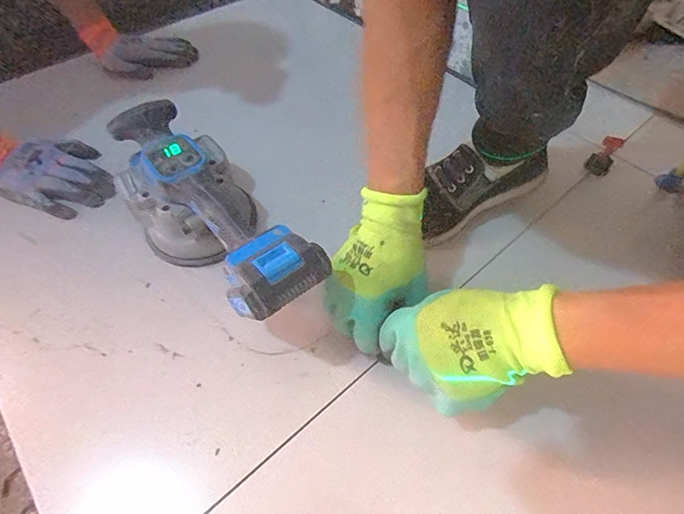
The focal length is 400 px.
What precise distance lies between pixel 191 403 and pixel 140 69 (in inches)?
23.32

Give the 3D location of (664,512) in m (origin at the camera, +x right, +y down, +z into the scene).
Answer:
(0.276, 0.219, 0.339)

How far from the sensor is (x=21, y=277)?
444 mm

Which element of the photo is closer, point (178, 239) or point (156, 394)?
point (156, 394)

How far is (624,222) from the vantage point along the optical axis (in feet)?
1.973

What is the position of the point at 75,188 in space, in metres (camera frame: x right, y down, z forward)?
(-0.347, -0.089, 0.515)

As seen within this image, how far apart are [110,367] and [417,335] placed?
313mm

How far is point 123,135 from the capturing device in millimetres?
431

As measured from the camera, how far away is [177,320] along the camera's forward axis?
0.434m

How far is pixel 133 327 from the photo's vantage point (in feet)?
1.394

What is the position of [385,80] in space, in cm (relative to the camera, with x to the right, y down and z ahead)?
(3.6, -14.7, 32.9)

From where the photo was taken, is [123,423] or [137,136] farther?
[137,136]

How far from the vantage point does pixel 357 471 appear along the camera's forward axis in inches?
14.25

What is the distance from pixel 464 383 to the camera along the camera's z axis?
296 mm

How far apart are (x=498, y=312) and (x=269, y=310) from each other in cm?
17.2

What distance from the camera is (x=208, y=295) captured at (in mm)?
452

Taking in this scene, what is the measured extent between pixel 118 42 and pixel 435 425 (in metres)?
0.768

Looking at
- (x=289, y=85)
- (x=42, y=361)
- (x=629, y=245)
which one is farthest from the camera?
(x=289, y=85)

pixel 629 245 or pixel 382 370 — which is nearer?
pixel 382 370

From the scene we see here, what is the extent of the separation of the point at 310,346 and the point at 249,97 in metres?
0.461

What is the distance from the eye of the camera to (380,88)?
0.332 meters

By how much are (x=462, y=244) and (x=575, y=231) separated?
264 millimetres

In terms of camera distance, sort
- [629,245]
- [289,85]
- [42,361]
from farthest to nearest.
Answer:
[289,85]
[629,245]
[42,361]
